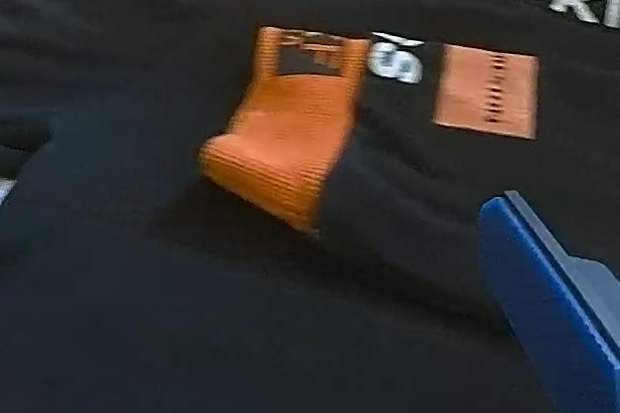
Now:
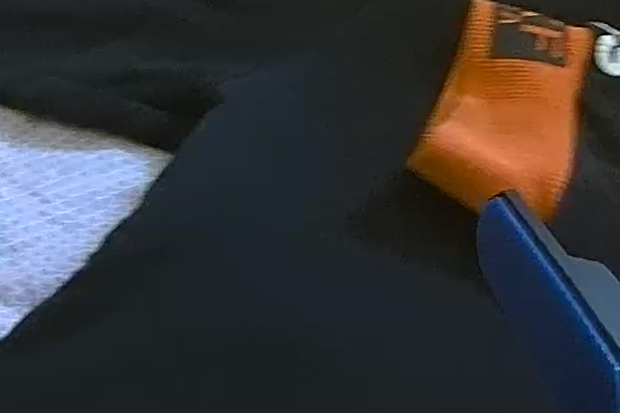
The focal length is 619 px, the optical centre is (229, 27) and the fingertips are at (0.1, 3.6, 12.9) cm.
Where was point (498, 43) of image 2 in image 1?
[282, 63]
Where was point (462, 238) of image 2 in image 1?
[253, 231]
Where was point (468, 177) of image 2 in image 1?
[245, 178]
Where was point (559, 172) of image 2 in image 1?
[322, 166]
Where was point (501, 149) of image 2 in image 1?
[272, 152]
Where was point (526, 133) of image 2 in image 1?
[299, 136]
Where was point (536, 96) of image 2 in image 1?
[313, 104]
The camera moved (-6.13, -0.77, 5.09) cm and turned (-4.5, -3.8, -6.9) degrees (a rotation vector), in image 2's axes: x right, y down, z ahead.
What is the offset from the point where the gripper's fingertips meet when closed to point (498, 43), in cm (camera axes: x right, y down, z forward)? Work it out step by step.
Match in image 1: (282, 63)
Lens distortion: too large to triangulate
Depth by eye ≈ 21.8 cm
Right of the camera ≈ 10.2 cm
Down from the camera ≈ 0.6 cm
From the fingertips = (right, down, depth) − fingertips = (10.2, 0.6, 21.8) − (0.1, 3.6, 12.9) = (10.1, -3.0, 8.9) cm
Would closing now pinch that exact spot? no
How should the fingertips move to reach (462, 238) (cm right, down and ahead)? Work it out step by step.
Match in image 1: (253, 231)
Lens distortion: too large to triangulate
Depth by eye ≈ 17.9 cm
Right of the camera ≈ 7.4 cm
Down from the camera ≈ 6.7 cm
From the fingertips = (right, down, depth) − fingertips = (7.4, 6.7, 17.9) − (0.1, 3.6, 12.9) = (7.3, 3.1, 5.0) cm
Would closing now pinch that exact spot? no
